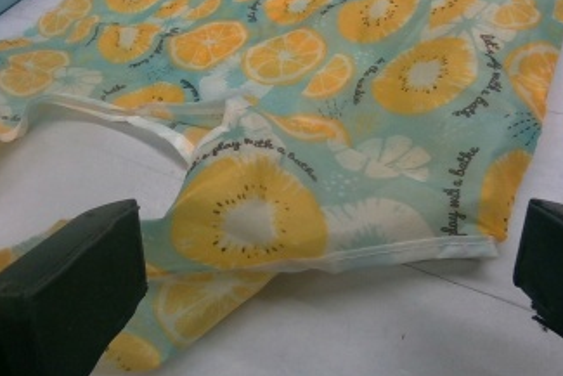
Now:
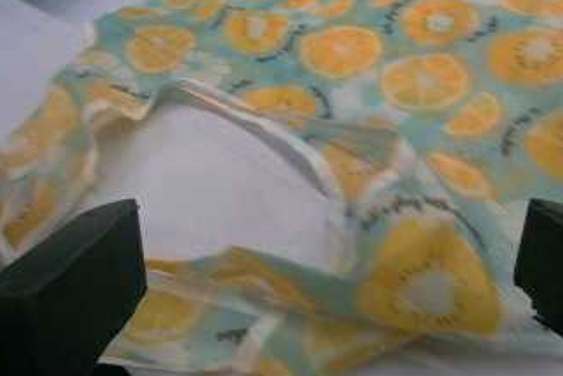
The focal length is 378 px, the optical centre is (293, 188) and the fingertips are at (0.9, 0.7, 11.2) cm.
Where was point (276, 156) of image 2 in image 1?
[148, 149]
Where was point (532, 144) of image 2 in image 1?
[377, 89]
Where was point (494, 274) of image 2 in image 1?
[322, 199]
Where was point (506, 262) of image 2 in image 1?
[340, 189]
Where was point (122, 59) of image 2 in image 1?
out of view
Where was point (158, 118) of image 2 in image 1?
[34, 138]
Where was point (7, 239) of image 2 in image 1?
out of view
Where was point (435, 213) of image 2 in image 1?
[254, 151]
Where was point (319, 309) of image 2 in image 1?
[160, 268]
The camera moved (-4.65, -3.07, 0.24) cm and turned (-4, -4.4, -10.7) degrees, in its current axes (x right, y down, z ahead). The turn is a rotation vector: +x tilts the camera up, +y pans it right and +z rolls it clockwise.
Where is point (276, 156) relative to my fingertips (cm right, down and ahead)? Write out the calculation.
Same point in image 1: (148, 149)
Lens distortion: small
Corrected for the turn = (148, 149) rotated by (4, 4.4, 10.7) degrees = (191, 100)
Shift in x = 191 - 276 = -85 px
Pixels from centre = 191 - 293 = -102 px
Depth = (focal length * move right - pixels from centre * move ahead) / shift = (378 * (-4.65) - (-102) * 0.24) / (-85) = (-1757.7 - (-24.48)) / (-85) = -1733.22 / (-85) = 20.4 cm
Right of the camera = (x - centre x) * depth / focal length = (276 - 293) * 20.4 / 378 = -0.9 cm
Down from the camera = (y - centre y) * depth / focal length = (156 - 188) * 20.4 / 378 = -1.7 cm
Offset = (right, down, depth) - fingertips = (-0.9, -1.7, 20.4) - (0.9, 0.7, 11.2) = (-1.8, -2.4, 9.2) cm
Between the fingers? no
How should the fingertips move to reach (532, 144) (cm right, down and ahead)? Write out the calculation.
Same point in image 1: (377, 89)
Lens distortion: small
Corrected for the turn = (377, 89) rotated by (4, 4.4, 10.7) degrees = (430, 79)
Shift in x = 430 - 532 = -102 px
Pixels from centre = 430 - 293 = 137 px
Depth = (focal length * move right - pixels from centre * move ahead) / shift = (378 * (-4.65) - 137 * 0.24) / (-102) = (-1757.7 - 32.88) / (-102) = -1790.58 / (-102) = 17.6 cm
Right of the camera = (x - centre x) * depth / focal length = (532 - 293) * 17.6 / 378 = 11.1 cm
Down from the camera = (y - centre y) * depth / focal length = (144 - 188) * 17.6 / 378 = -2.0 cm
Offset = (right, down, depth) - fingertips = (11.1, -2.0, 17.6) - (0.9, 0.7, 11.2) = (10.2, -2.7, 6.4) cm
Between the fingers? no
